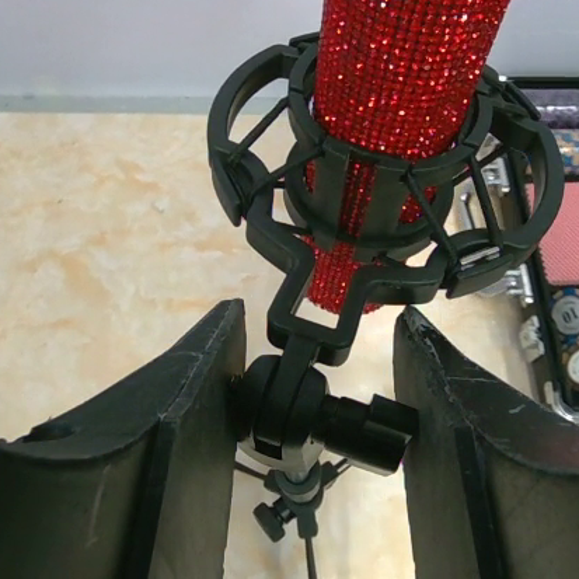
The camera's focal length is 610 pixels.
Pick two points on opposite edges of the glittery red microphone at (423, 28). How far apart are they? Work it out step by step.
Physical size ≈ 3.4 cm
Edge pixels: (323, 17), (496, 36)
Size in the image = √((496 - 323)² + (36 - 17)²) = 174 px
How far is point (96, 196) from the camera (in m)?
0.509
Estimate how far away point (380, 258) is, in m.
0.154
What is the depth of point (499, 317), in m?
0.469
